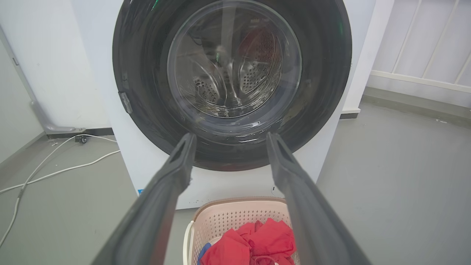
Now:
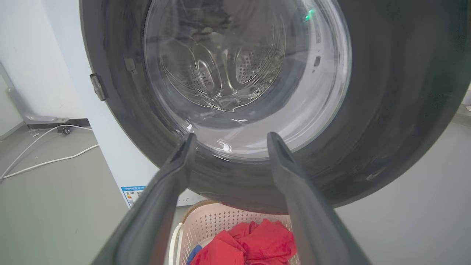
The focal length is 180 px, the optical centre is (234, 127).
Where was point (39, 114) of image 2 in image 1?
[58, 125]
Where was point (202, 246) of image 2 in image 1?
[211, 243]
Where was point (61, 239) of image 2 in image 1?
[82, 239]
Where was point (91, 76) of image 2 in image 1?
[119, 92]
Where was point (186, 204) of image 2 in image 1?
[196, 206]
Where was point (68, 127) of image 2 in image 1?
[85, 137]
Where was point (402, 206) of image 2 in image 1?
[404, 208]
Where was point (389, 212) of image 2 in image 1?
[390, 214]
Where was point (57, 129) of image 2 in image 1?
[75, 138]
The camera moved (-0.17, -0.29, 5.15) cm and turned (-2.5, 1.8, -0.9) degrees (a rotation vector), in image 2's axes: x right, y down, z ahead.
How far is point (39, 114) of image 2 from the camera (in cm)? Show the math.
Same point in image 1: (58, 125)
Lens distortion: too large to triangulate
Depth by eye ≈ 91.1 cm
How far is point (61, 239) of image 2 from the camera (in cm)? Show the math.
Same point in image 1: (82, 239)
Lens distortion: too large to triangulate
Depth by eye ≈ 50.4 cm
